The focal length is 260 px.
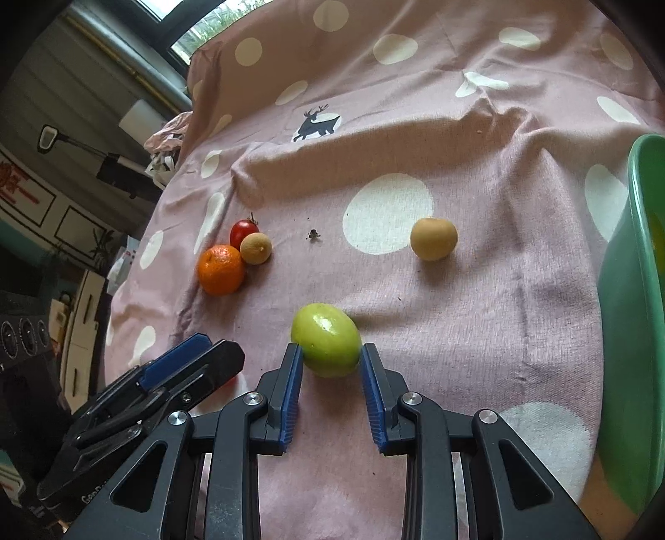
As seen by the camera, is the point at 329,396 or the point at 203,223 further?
the point at 203,223

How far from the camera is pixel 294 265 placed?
193mm

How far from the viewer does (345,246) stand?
178mm

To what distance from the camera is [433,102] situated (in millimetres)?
191

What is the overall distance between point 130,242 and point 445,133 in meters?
1.085

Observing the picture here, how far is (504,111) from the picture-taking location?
0.119 meters

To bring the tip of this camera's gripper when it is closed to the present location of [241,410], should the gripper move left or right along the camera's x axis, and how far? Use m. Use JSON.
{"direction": "left", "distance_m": 0.030}

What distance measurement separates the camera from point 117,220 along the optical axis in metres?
1.532

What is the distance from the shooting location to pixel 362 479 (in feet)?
0.353

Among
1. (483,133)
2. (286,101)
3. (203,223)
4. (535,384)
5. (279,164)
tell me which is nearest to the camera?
(535,384)

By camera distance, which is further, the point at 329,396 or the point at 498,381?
the point at 329,396

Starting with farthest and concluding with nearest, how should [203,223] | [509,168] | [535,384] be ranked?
[203,223] → [509,168] → [535,384]

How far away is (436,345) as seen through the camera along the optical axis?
0.391 feet

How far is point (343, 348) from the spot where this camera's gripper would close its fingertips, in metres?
0.013

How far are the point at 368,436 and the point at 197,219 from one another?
12.04 inches

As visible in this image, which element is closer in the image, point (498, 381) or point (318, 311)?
point (498, 381)

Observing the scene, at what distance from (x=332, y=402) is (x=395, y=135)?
19.1 centimetres

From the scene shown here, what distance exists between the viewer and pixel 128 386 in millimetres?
114

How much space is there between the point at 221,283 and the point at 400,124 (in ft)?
0.616

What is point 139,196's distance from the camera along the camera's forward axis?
993mm

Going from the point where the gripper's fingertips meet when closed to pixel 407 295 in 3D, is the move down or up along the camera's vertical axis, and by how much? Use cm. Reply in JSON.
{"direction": "up", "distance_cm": 3.1}

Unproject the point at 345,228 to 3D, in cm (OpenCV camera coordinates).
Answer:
(1.0, -4.2, 18.6)

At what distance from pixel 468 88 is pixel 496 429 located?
0.270 meters

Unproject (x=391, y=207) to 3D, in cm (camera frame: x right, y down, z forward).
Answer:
(4.3, -5.6, 17.4)

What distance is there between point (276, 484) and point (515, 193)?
0.224m

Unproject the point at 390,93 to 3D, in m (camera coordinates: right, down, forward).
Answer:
(0.068, -0.222, 0.230)

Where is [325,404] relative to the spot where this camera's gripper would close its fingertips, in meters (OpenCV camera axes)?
(-0.005, 0.033, 0.009)
